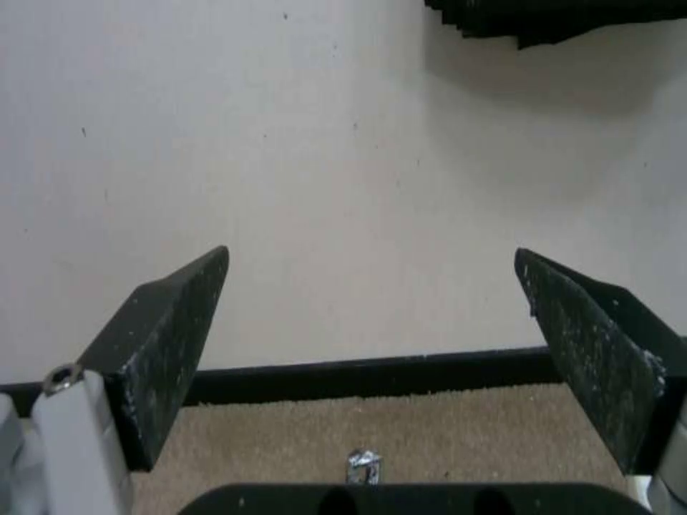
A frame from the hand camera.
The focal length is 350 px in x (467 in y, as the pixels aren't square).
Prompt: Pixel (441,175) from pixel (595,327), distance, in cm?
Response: It's about 37.1 centimetres.

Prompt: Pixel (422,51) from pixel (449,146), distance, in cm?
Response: It's about 9.0 centimetres.

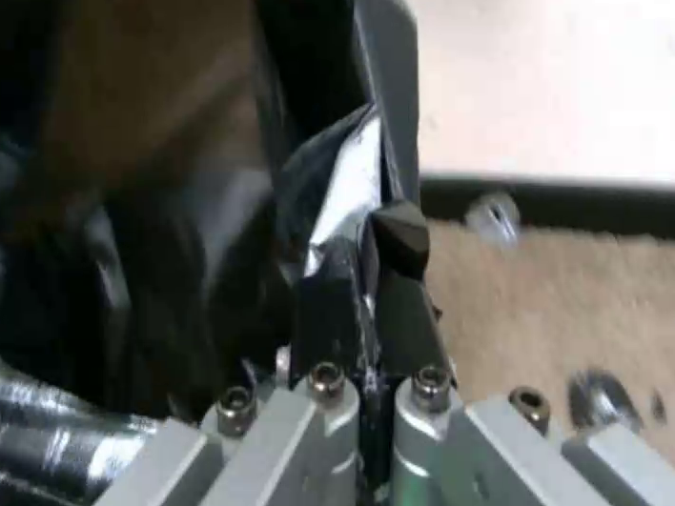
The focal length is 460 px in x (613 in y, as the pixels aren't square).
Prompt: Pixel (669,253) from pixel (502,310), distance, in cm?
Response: It's about 18.8 centimetres.

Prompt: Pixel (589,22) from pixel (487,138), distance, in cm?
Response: It's about 13.0 centimetres.

